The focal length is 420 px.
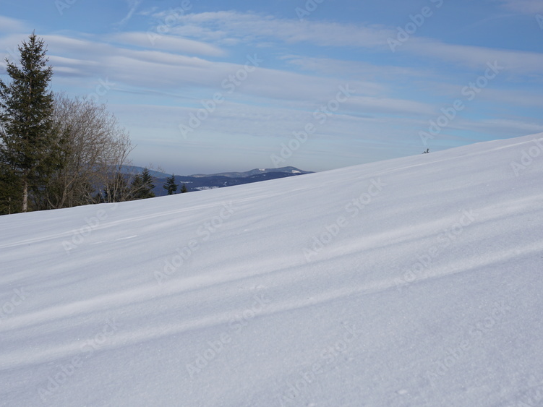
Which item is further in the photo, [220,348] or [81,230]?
[81,230]

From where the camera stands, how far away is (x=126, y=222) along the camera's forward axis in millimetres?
4455

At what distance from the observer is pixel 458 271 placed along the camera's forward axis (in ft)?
5.02

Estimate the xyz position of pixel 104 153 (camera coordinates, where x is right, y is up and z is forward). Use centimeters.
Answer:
(-971, 289, 2429)

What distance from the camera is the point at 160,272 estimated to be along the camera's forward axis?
2.22 metres

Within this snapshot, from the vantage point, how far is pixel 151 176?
2859cm

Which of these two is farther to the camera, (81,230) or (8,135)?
(8,135)

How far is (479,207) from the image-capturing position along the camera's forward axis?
2241 mm

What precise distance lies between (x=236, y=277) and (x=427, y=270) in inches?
32.4

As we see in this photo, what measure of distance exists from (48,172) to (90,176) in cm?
220

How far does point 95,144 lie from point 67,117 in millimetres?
2119

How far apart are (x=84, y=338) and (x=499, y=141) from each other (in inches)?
231

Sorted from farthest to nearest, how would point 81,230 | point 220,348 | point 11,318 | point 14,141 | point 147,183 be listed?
1. point 147,183
2. point 14,141
3. point 81,230
4. point 11,318
5. point 220,348

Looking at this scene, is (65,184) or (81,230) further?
(65,184)

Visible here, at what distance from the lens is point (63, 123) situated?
23.2m

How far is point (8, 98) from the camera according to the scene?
20.7 meters

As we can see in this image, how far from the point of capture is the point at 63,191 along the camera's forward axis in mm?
22200

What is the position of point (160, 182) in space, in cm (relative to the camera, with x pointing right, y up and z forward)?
(-821, 155, 3109)

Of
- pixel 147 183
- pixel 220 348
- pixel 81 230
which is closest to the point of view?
pixel 220 348

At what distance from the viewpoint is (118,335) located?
1.53 m

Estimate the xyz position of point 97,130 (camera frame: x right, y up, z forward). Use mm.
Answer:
(-10072, 4230, 24254)

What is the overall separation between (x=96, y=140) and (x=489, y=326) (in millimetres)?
25563

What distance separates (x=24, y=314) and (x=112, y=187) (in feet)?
82.1
